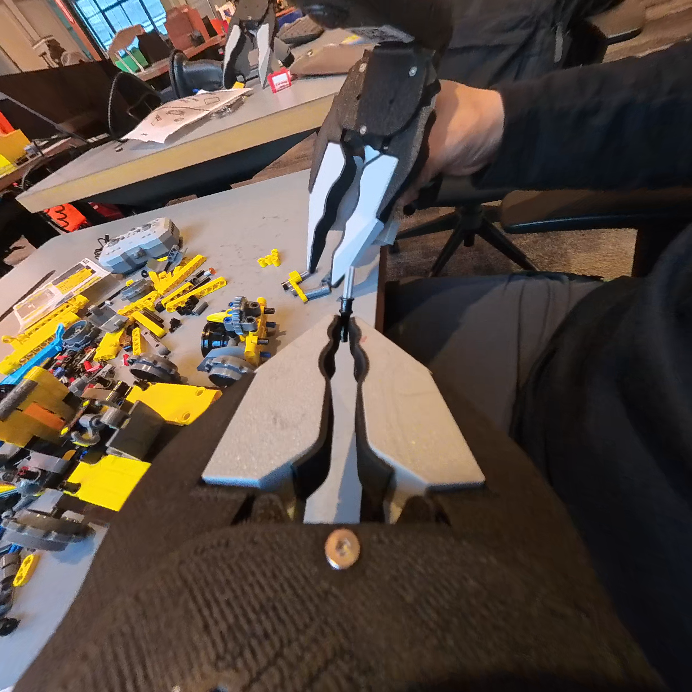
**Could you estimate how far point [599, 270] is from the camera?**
Approximately 100.6 cm.

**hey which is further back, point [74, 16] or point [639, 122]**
point [74, 16]

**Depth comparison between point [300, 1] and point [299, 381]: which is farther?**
Point [300, 1], it's more distant.

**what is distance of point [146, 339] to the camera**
Estimated at 29.1 cm.

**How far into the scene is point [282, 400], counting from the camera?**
I'd say 8.5 cm.

